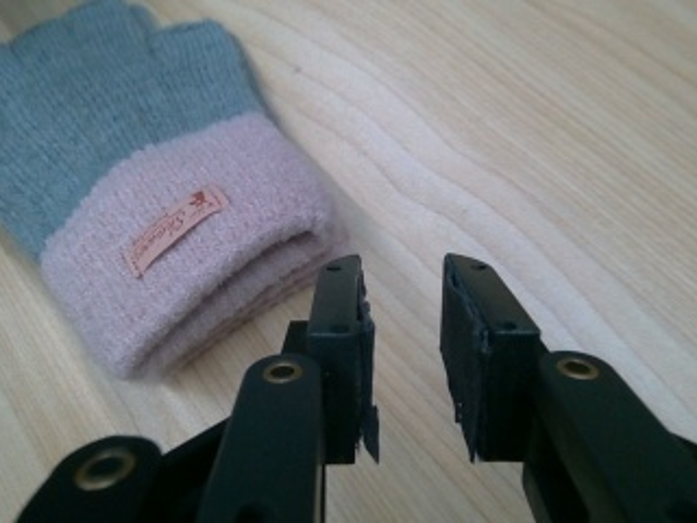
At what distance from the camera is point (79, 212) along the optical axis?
150 mm

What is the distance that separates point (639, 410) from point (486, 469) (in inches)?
3.53

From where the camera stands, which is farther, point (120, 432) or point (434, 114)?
point (434, 114)

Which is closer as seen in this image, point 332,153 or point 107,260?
point 107,260

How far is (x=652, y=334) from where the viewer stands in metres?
0.150

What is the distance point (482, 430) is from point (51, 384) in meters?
0.142

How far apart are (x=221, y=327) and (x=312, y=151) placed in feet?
0.247

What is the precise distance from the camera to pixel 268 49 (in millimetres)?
200

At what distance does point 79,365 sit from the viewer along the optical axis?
156 millimetres

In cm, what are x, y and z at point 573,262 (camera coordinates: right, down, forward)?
(7.8, 0.0, 16.0)

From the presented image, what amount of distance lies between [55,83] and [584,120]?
0.199 meters

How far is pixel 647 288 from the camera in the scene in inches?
6.12

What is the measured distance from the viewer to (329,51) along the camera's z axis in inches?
7.77

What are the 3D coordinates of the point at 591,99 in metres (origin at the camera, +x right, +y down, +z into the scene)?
(0.096, -0.064, 0.183)

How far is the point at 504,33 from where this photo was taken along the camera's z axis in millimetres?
196

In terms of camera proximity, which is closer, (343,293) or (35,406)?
(343,293)

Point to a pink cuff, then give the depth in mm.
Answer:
(212, 245), 136 mm

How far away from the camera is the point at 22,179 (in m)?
0.165
